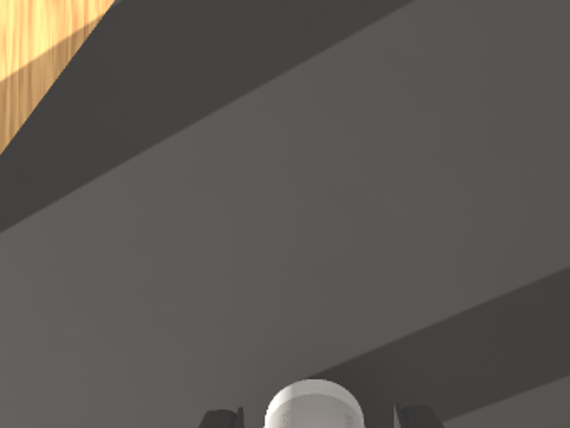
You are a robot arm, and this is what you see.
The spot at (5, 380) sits 297mm from the camera.
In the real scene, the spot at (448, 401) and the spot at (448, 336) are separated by 36mm, point to point.
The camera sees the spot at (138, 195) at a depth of 276mm.
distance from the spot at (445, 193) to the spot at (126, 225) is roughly 148mm
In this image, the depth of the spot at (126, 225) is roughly 279mm.
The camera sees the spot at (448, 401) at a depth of 292mm.
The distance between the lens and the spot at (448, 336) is 284mm.
